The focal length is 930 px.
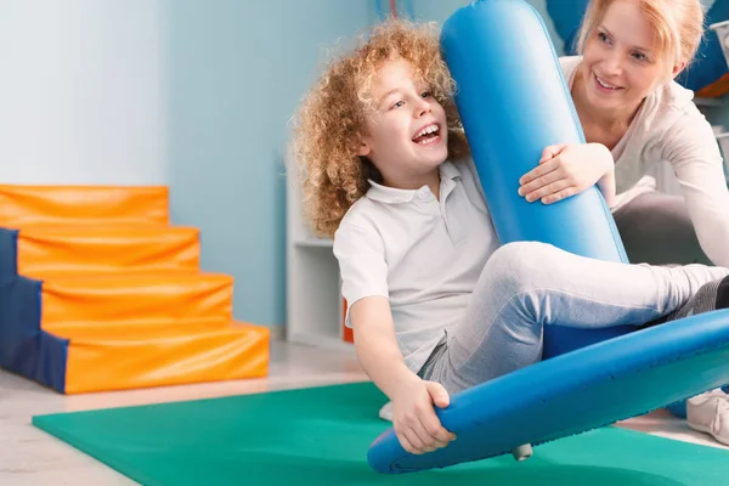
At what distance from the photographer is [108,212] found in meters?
2.81

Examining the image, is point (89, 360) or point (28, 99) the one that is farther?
point (28, 99)

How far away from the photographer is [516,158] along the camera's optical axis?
1313 millimetres

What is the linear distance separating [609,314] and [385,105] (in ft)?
1.61

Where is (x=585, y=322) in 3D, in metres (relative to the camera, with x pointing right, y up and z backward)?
(0.28, -0.10, -1.19)

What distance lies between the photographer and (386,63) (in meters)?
1.47

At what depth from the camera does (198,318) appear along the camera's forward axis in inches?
99.3

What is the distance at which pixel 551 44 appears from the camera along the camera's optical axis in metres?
1.39

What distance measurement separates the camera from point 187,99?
3143mm

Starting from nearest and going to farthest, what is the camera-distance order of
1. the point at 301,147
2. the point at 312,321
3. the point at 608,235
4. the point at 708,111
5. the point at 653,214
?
the point at 608,235, the point at 301,147, the point at 653,214, the point at 708,111, the point at 312,321

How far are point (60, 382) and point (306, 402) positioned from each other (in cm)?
63

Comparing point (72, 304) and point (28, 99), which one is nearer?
point (72, 304)

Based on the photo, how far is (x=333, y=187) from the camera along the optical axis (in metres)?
1.54

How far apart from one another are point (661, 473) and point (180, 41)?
2282 millimetres

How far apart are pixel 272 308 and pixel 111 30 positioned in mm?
1087

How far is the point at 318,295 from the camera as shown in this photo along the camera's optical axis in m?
3.28

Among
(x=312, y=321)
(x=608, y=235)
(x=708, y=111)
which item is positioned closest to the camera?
(x=608, y=235)

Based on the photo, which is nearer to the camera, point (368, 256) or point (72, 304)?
point (368, 256)

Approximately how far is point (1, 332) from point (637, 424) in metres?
1.69

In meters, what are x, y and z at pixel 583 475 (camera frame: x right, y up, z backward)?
(0.32, -0.34, -1.35)

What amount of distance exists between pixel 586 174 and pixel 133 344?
1.34m

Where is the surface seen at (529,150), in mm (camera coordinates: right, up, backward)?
(231, 131, -1309)

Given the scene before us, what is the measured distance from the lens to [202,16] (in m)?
3.16
